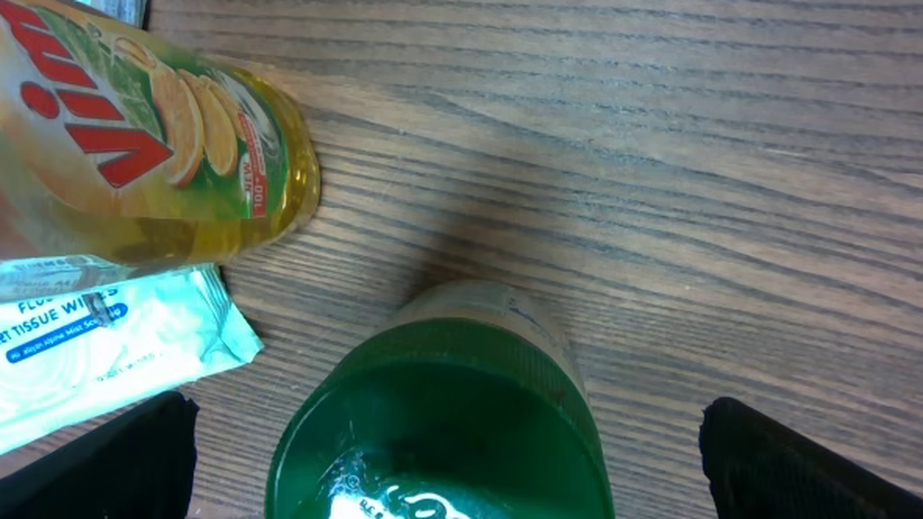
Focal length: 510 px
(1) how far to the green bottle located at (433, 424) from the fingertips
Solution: Distance is 0.008 meters.
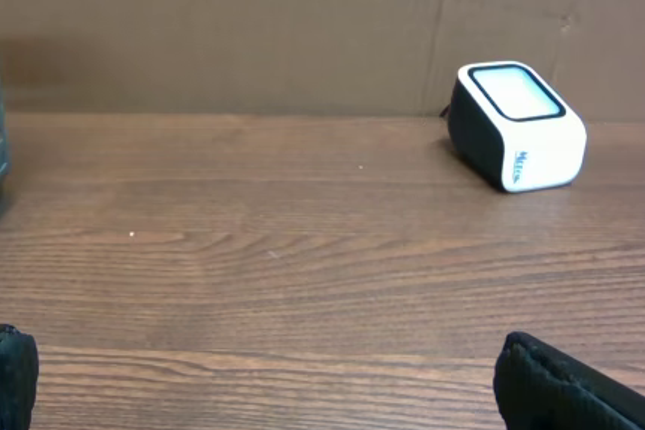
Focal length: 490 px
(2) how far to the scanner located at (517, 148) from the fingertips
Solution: Distance is 0.414 meters.
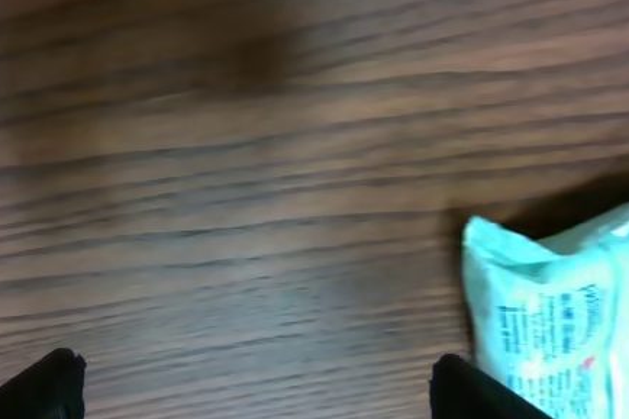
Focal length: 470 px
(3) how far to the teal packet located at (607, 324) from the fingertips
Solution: Distance is 0.089 meters.
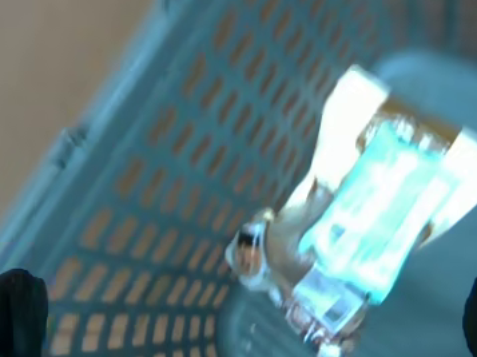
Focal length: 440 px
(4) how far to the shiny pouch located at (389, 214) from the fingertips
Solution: Distance is 0.279 meters.
